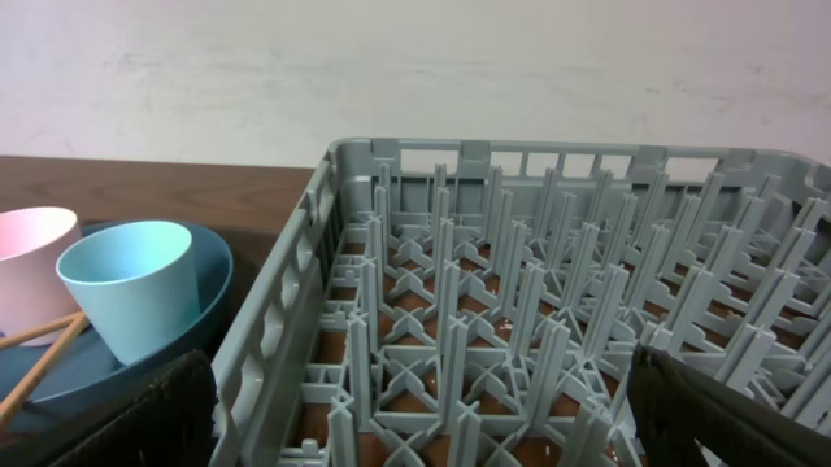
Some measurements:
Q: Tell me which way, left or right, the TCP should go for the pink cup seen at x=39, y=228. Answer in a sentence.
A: From the hand's current position, the pink cup seen at x=39, y=228 is to the left.
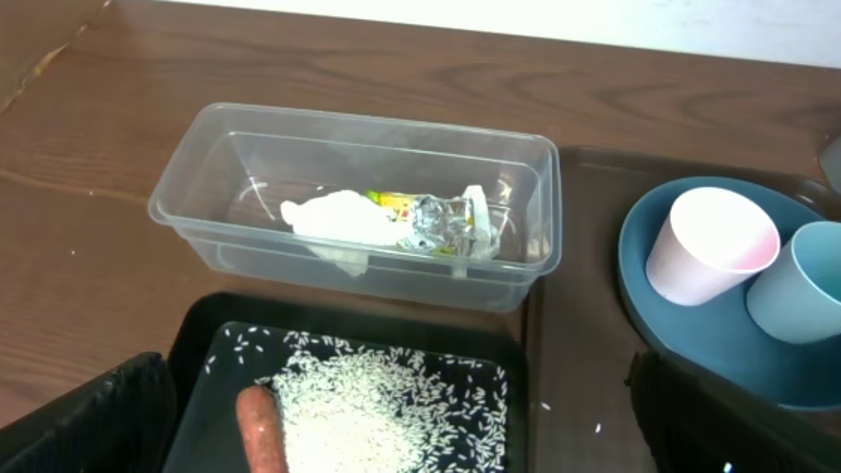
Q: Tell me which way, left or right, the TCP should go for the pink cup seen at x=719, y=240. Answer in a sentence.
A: From the hand's current position, the pink cup seen at x=719, y=240 is to the right.
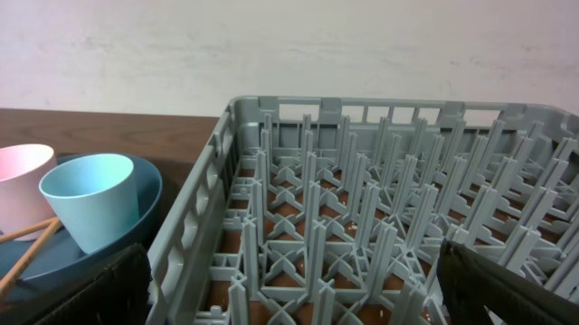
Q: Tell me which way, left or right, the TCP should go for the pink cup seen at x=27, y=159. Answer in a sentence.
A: From the hand's current position, the pink cup seen at x=27, y=159 is to the left.
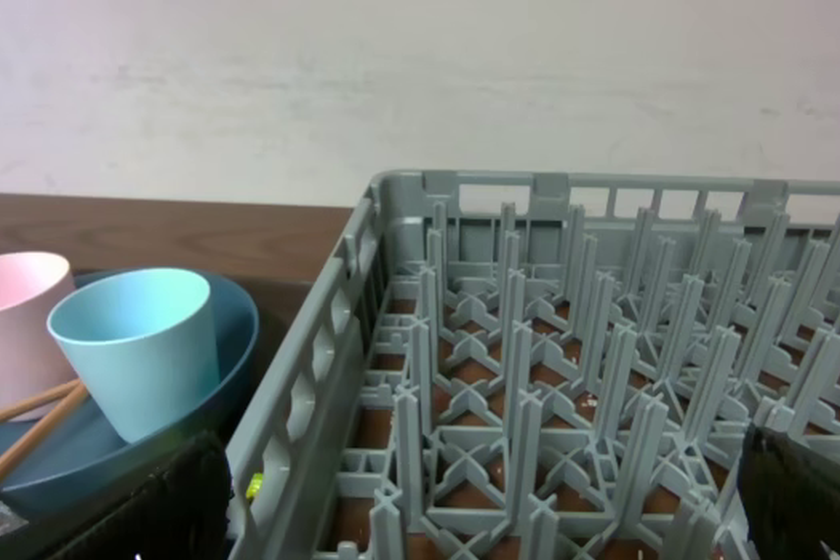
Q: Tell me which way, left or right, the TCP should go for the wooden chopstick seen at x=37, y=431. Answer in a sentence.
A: From the hand's current position, the wooden chopstick seen at x=37, y=431 is to the left.
